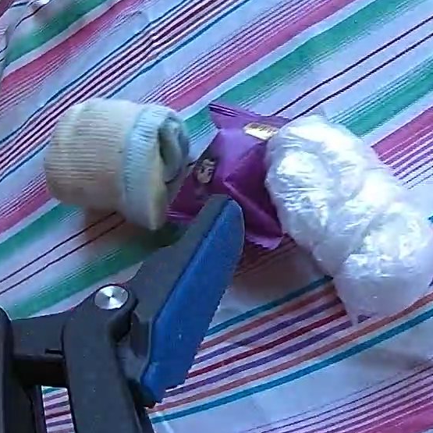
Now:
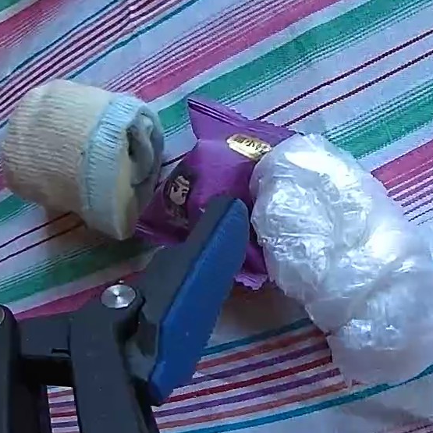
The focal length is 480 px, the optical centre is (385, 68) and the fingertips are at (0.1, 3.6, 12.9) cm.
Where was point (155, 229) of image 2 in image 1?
[185, 212]
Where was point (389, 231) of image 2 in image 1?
[380, 183]
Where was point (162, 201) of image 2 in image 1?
[191, 185]
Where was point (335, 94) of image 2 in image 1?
[332, 89]
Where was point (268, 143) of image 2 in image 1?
[279, 128]
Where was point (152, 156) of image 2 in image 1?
[180, 156]
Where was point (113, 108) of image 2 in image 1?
[145, 114]
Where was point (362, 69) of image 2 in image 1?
[354, 67]
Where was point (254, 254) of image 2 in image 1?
[270, 220]
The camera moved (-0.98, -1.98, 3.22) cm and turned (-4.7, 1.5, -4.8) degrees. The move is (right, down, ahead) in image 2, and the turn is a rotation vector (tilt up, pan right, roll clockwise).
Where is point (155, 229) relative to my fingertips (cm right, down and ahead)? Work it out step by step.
In image 1: (185, 212)
Lens distortion: too large to triangulate
Depth by eye ≈ 14.9 cm
Right of the camera ≈ -8.1 cm
Down from the camera ≈ 5.7 cm
From the fingertips = (right, down, depth) - fingertips = (-8.1, 5.7, 14.9) - (0.1, 3.6, 12.9) = (-8.2, 2.1, 2.0) cm
Would the fingertips close on that exact spot? no
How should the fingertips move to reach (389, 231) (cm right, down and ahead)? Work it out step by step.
In image 1: (380, 183)
Lens distortion: small
Without the rotation = (380, 183) rotated by (4.7, -1.5, 4.8) degrees = (360, 141)
Disparity in y = 141 - 231 = -90 px
Pixels from centre = 141 - 68 = 73 px
Depth = (focal length · move down - pixels from centre · move ahead) / disparity = (480 · (-1.98) - 73 · 3.22) / (-90) = (-950.4 - 235.06) / (-90) = -1185.46 / (-90) = 13.2 cm
Right of the camera ≈ 0.1 cm
Down from the camera ≈ 4.6 cm
From the fingertips = (right, down, depth) - fingertips = (0.1, 4.6, 13.2) - (0.1, 3.6, 12.9) = (0.0, 1.0, 0.3) cm
Would the fingertips close on that exact spot? yes
